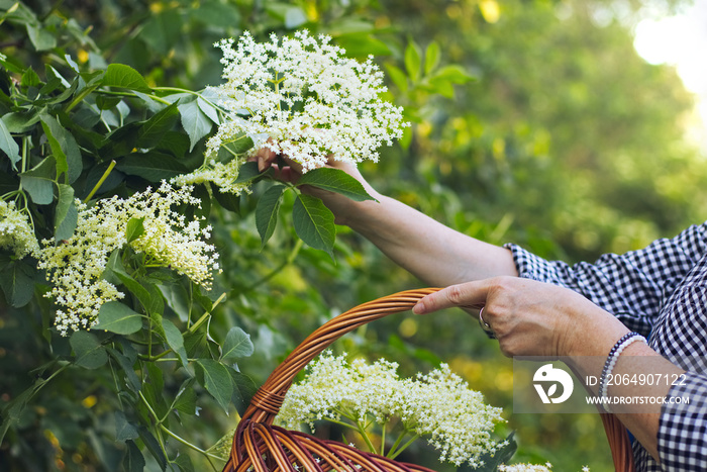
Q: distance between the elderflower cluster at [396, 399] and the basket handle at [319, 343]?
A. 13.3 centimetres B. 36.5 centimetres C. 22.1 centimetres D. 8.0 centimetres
D
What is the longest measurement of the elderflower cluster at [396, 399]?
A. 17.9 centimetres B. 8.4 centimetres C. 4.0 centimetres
A
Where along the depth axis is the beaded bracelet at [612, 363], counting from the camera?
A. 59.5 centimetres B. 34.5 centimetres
A
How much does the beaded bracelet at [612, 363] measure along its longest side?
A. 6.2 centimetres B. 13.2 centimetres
A
